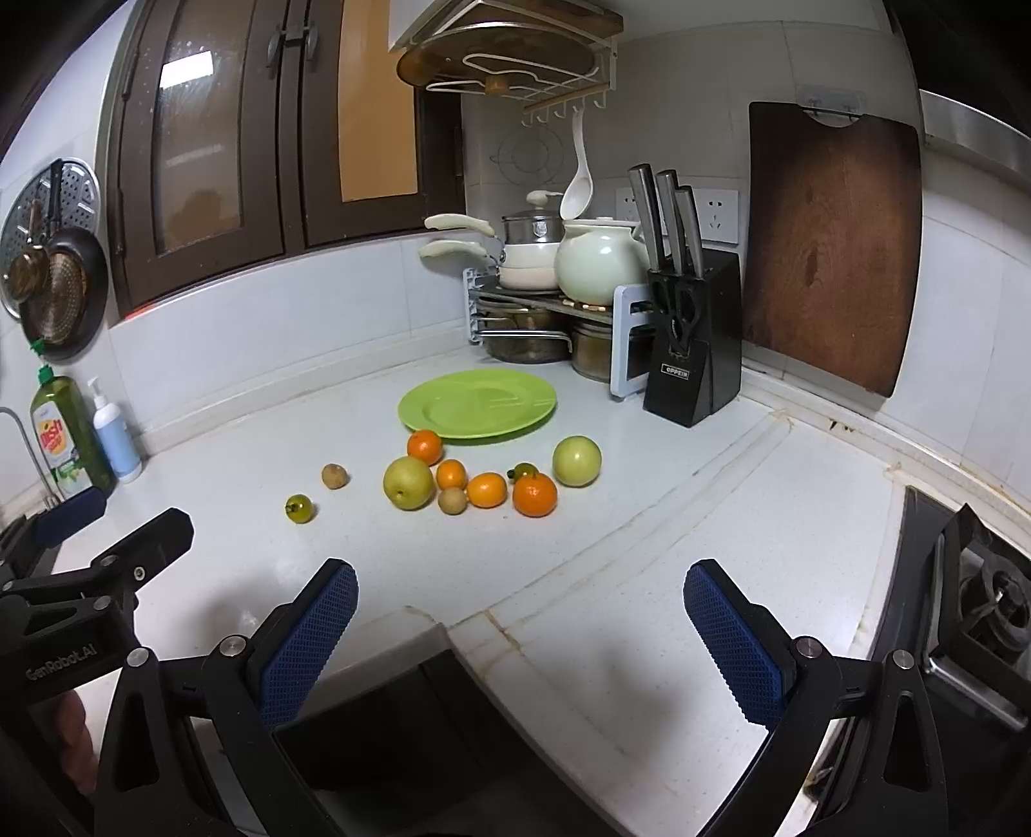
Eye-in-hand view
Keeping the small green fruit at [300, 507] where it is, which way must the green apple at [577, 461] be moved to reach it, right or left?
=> Left
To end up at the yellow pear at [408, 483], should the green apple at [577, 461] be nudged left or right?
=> Left
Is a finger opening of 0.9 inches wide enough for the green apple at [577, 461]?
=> No
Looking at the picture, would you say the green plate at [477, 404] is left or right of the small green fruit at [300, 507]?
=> Right
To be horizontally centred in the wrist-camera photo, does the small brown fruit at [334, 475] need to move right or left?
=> Right
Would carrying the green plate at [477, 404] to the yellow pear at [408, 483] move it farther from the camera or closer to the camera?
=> Closer
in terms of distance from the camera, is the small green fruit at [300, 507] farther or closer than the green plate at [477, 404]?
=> Closer
